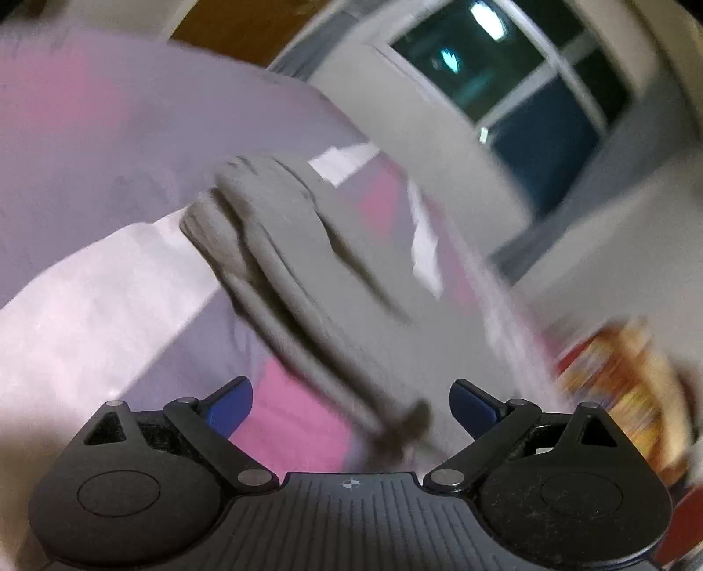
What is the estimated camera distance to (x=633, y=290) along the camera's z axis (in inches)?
57.80

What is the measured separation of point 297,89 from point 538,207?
1881mm

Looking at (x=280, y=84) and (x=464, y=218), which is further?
(x=464, y=218)

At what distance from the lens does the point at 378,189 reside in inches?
22.14

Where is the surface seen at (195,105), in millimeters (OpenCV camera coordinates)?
(-147, -186, 236)

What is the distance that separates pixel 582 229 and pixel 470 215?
912mm

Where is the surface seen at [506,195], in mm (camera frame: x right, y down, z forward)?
(1006, -732, 1918)

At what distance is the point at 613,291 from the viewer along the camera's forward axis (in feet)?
5.308

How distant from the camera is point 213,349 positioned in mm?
131

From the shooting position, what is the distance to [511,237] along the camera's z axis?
2.046m

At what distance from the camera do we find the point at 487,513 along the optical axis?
0.048 meters

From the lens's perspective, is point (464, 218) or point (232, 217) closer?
point (232, 217)

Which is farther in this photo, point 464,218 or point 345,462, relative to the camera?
point 464,218

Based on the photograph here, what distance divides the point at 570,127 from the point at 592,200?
53.5 cm

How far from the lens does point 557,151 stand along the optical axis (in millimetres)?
1742

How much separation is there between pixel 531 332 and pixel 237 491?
48.46 inches

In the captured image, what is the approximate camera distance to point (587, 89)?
1465mm
